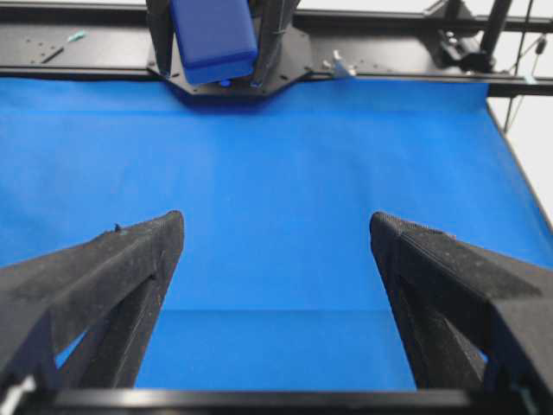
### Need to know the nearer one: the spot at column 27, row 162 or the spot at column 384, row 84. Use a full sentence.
For the spot at column 27, row 162 versus the spot at column 384, row 84, closer to the camera is the spot at column 27, row 162.

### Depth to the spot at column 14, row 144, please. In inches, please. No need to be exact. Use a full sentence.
From the lens, the spot at column 14, row 144 is about 23 inches away.

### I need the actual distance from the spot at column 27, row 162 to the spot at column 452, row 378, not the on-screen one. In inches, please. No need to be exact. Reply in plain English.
Straight-line distance, the spot at column 27, row 162 to the spot at column 452, row 378: 21 inches.

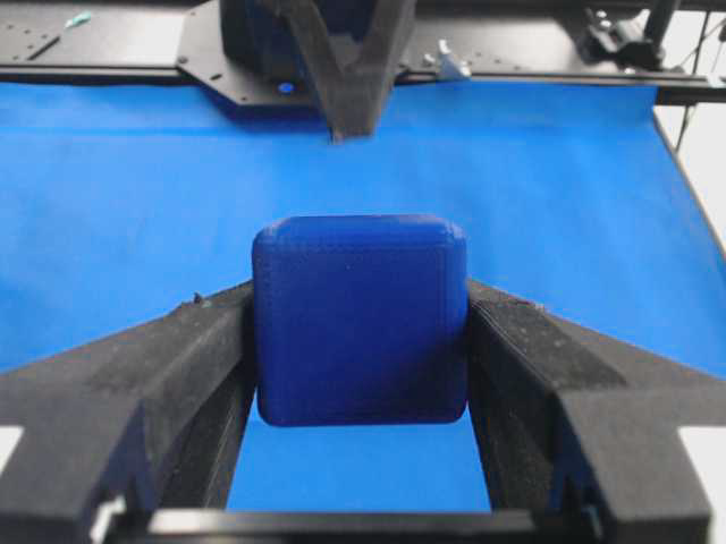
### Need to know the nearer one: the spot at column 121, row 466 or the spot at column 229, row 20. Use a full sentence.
For the spot at column 121, row 466 versus the spot at column 229, row 20, closer to the camera is the spot at column 121, row 466.

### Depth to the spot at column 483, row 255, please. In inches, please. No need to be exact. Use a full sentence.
From the lens, the spot at column 483, row 255 is about 20 inches away.

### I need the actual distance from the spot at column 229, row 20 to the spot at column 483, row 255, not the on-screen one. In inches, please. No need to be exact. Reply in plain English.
Straight-line distance, the spot at column 229, row 20 to the spot at column 483, row 255: 11 inches.

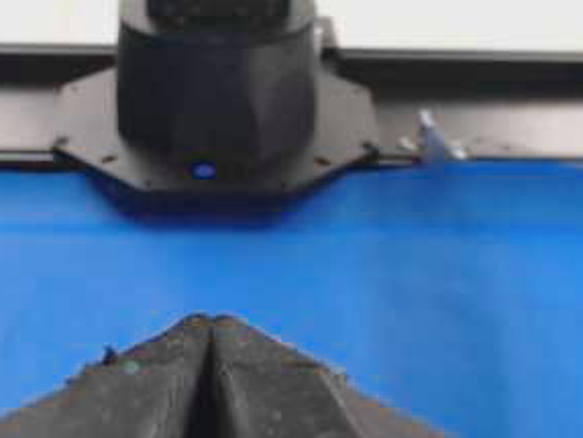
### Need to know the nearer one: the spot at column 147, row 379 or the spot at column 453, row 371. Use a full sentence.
For the spot at column 147, row 379 versus the spot at column 453, row 371, closer to the camera is the spot at column 147, row 379.

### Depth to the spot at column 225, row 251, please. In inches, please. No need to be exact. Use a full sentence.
From the lens, the spot at column 225, row 251 is about 29 inches away.

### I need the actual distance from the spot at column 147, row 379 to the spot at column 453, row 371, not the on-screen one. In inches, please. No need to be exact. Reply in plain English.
Straight-line distance, the spot at column 147, row 379 to the spot at column 453, row 371: 21 inches.

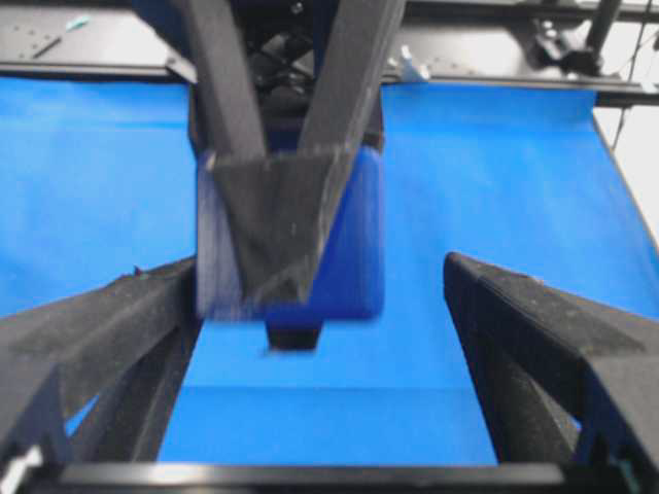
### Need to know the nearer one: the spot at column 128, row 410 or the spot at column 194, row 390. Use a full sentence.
For the spot at column 128, row 410 versus the spot at column 194, row 390, closer to the camera is the spot at column 128, row 410.

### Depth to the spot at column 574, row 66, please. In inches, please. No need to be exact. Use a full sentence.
From the lens, the spot at column 574, row 66 is about 27 inches away.

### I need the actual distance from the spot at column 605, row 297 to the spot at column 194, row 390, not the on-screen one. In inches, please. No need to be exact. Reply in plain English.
Straight-line distance, the spot at column 605, row 297 to the spot at column 194, row 390: 12 inches.

